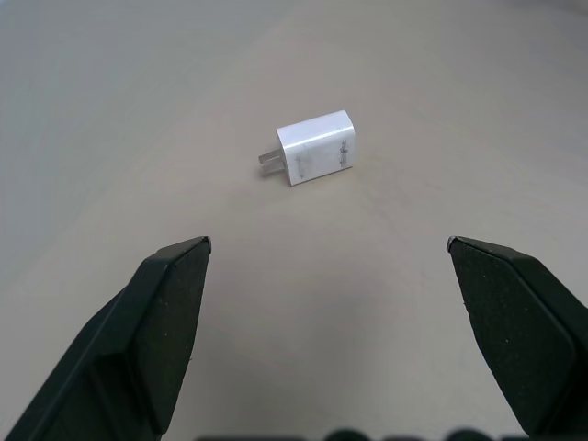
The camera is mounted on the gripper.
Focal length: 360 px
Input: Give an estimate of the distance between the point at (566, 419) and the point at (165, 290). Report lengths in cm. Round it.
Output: Close to 8 centimetres.
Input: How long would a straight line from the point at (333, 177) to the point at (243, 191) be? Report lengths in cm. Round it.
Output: Just about 5 centimetres.
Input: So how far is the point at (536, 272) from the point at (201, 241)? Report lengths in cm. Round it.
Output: The distance is about 8 centimetres.
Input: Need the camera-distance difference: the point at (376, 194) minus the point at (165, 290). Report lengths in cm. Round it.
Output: Looks like 14 centimetres.
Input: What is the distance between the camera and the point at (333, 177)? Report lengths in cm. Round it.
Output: 22 centimetres from the camera.
